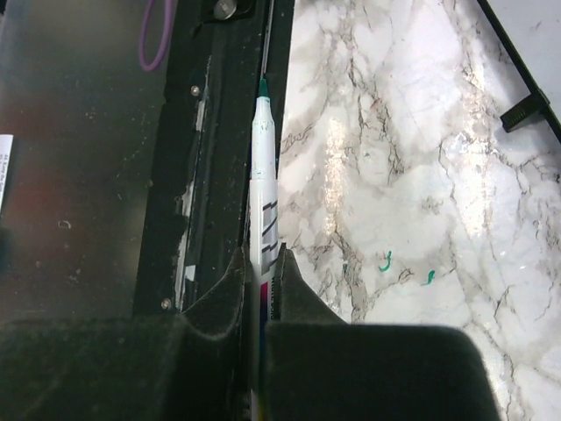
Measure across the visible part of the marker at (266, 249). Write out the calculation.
Physical size ≈ 1.0 cm
Edges: (250, 249), (278, 249)
Size in the image = 278 - 250 = 28 px
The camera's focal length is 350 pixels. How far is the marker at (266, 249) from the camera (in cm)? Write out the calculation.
Distance = focal length · physical size / size in the image = 350 · 1.0 / 28 = 12.5 cm
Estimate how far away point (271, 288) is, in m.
0.100
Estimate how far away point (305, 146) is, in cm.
33.5
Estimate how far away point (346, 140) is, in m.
0.321
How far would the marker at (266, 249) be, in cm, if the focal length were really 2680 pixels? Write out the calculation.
Distance = focal length · physical size / size in the image = 2680 · 1.0 / 28 = 95.7 cm
